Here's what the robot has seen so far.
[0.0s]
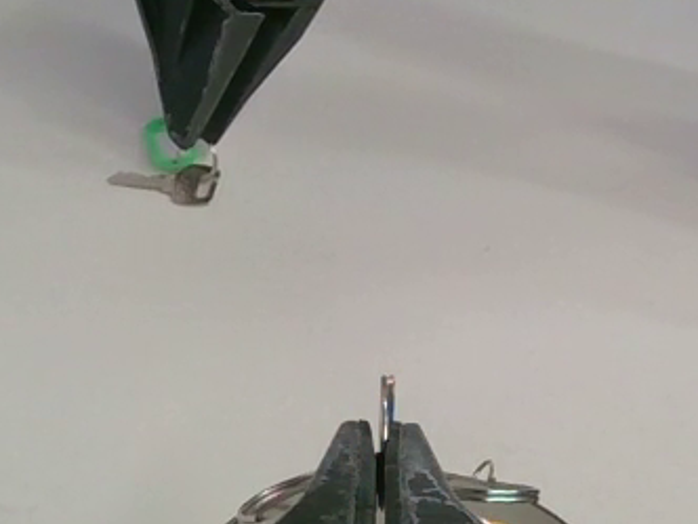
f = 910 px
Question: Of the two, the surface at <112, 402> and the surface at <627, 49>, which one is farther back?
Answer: the surface at <627, 49>

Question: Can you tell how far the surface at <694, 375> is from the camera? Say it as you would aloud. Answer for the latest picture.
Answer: thirty-six centimetres

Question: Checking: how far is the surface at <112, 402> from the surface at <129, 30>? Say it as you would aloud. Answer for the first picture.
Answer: twenty-seven centimetres

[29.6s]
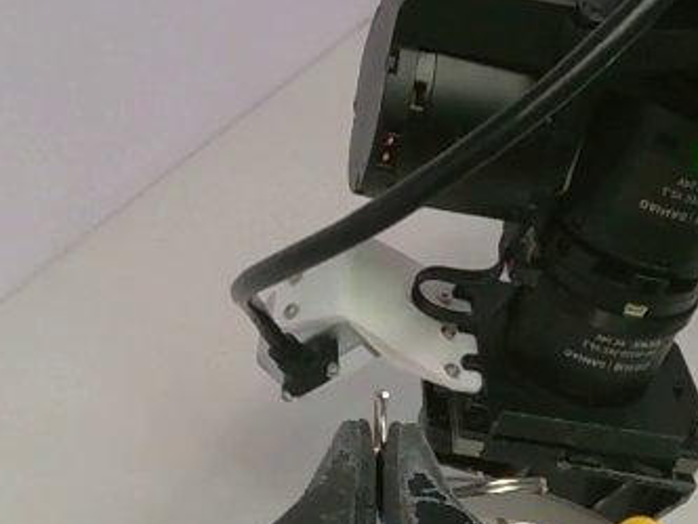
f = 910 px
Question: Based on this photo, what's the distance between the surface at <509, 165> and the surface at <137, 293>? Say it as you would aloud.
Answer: forty-six centimetres

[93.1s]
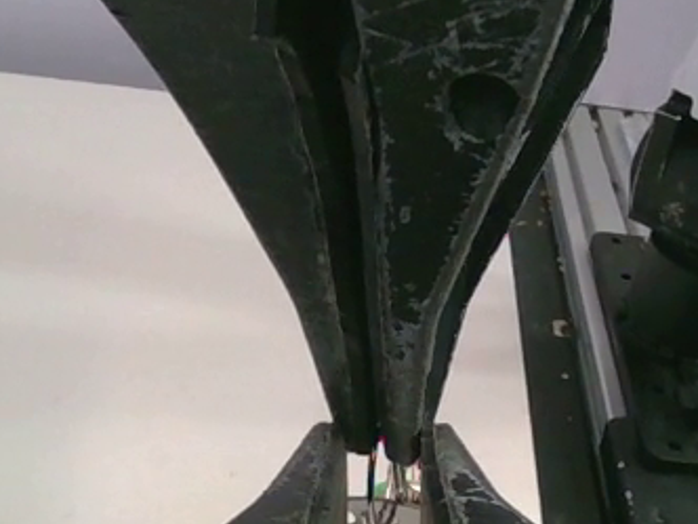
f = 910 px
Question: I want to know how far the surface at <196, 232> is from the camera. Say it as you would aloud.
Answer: fifty-six centimetres

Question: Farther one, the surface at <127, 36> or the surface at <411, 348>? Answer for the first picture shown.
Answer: the surface at <127, 36>

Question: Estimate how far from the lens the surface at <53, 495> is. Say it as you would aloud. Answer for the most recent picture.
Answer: thirty-eight centimetres

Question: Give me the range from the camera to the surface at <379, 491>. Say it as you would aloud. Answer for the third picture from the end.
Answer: eleven centimetres

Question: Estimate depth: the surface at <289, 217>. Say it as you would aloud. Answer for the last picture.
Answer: eleven centimetres

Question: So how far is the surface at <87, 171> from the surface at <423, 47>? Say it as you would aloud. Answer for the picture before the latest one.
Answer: fifty-four centimetres

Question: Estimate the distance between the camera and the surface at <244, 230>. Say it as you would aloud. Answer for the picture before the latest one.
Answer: sixty-nine centimetres

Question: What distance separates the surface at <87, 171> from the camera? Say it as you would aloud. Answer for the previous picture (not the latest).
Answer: seventy-three centimetres

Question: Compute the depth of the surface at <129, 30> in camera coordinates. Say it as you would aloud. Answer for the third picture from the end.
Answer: fifty-five centimetres

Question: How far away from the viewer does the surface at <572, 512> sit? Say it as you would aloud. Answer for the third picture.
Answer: forty-one centimetres

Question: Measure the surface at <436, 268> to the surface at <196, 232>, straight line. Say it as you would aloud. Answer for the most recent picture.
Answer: forty-five centimetres

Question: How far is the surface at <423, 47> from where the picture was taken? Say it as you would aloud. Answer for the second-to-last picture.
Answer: twenty-four centimetres

